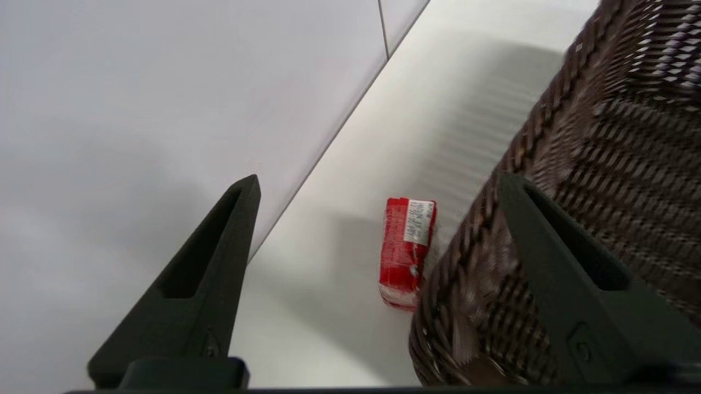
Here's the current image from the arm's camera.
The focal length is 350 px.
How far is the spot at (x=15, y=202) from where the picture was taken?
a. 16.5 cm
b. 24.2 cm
a
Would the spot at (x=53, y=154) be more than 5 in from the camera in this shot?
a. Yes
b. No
a
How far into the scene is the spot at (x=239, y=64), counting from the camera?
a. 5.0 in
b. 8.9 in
b
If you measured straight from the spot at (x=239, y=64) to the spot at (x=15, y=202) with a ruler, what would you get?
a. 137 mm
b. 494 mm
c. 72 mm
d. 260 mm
a
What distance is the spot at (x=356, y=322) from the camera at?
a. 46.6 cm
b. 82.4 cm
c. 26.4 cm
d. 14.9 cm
c
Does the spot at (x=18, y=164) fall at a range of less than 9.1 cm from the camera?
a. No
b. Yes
a
